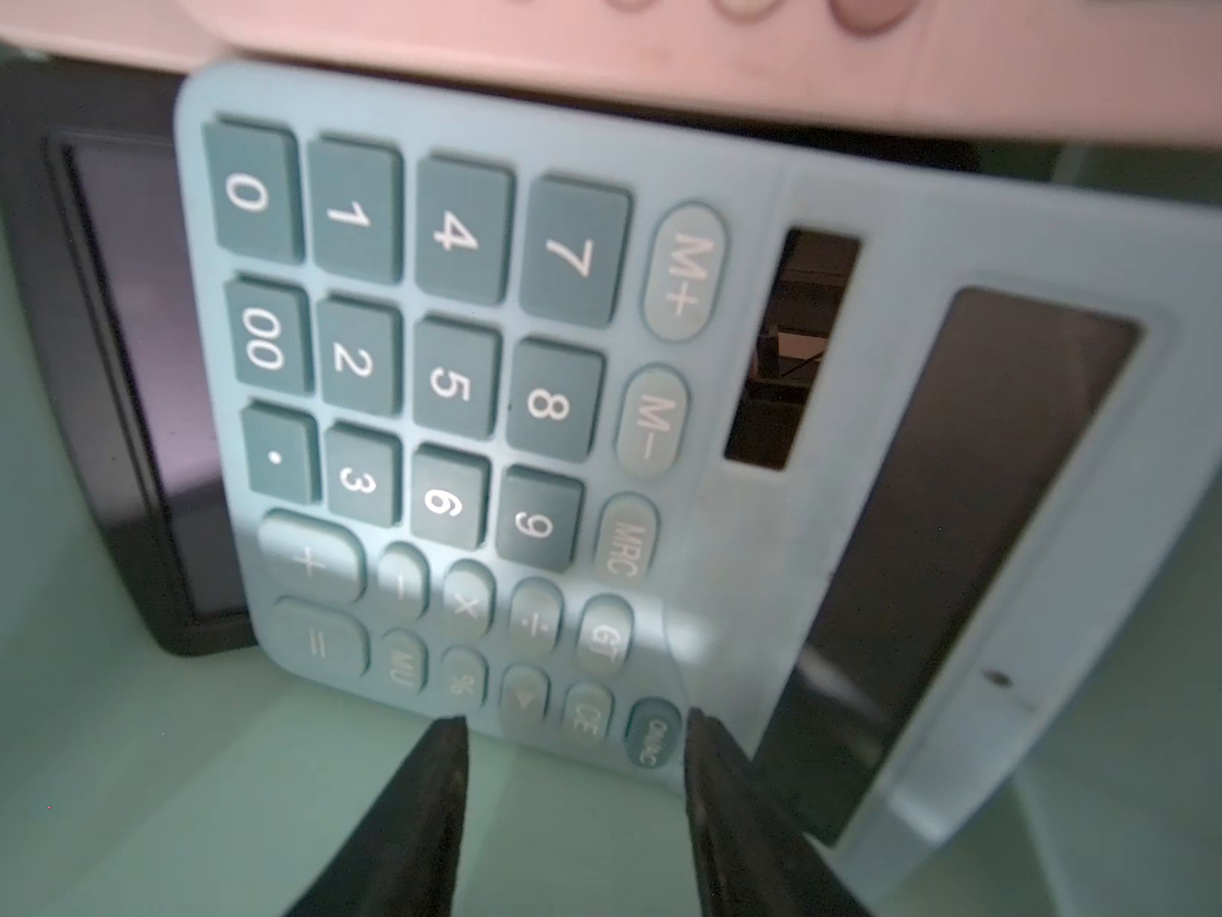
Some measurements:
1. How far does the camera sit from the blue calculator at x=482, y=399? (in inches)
Close to 3.3 in.
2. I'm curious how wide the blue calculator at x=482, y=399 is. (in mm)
I'd estimate 144 mm.
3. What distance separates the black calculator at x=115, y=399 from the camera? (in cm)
The camera is 10.2 cm from the black calculator at x=115, y=399.
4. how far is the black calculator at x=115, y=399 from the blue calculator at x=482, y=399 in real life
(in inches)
I'd say 3.1 in.
